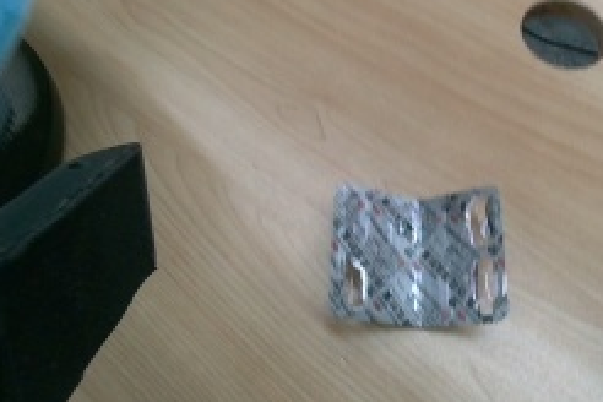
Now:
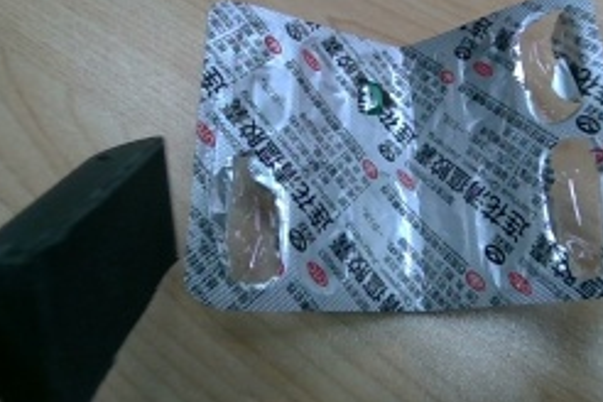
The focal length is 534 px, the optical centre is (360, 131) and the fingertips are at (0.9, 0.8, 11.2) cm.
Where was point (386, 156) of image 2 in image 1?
[408, 255]
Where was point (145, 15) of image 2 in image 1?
[294, 175]
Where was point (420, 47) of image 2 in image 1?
[427, 201]
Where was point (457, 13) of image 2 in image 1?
[446, 180]
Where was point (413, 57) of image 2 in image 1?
[423, 206]
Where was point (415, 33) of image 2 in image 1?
[425, 189]
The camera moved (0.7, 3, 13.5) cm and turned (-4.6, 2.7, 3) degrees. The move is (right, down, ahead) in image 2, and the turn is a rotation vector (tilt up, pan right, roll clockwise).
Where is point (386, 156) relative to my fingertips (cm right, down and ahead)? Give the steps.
Match in image 1: (408, 255)
Lens distortion: small
With the camera's turn undone = (408, 255) rotated by (4.6, -2.7, -3) degrees = (387, 208)
Shift in y = 208 - 156 = 52 px
Pixels from centre = 208 - 131 = 77 px
Depth = (focal length * move down - pixels from centre * move ahead) / shift = (534 * 3 - 77 * 13.5) / 52 = (1602 - 1039.5) / 52 = 562.5 / 52 = 10.8 cm
Right of the camera = (x - centre x) * depth / focal length = (386 - 360) * 10.8 / 534 = 0.5 cm
Down from the camera = (y - centre y) * depth / focal length = (156 - 131) * 10.8 / 534 = 0.5 cm
Offset = (right, down, depth) - fingertips = (0.5, 0.5, 10.8) - (0.9, 0.8, 11.2) = (-0.4, -0.3, -0.4) cm
Between the fingers? yes
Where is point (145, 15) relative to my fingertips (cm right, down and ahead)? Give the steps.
Match in image 1: (294, 175)
Lens distortion: small
With the camera's turn undone = (294, 175) rotated by (4.6, -2.7, -3) degrees = (270, 136)
Shift in x = 270 - 145 = 125 px
Pixels from centre = 270 - 360 = -90 px
Depth = (focal length * move right - pixels from centre * move ahead) / shift = (534 * 0.7 - (-90) * 13.5) / 125 = (373.8 - (-1215)) / 125 = 1588.8 / 125 = 12.7 cm
Right of the camera = (x - centre x) * depth / focal length = (145 - 360) * 12.7 / 534 = -5.1 cm
Down from the camera = (y - centre y) * depth / focal length = (15 - 131) * 12.7 / 534 = -2.8 cm
Offset = (right, down, depth) - fingertips = (-5.1, -2.8, 12.7) - (0.9, 0.8, 11.2) = (-6.0, -3.6, 1.5) cm
Between the fingers? no
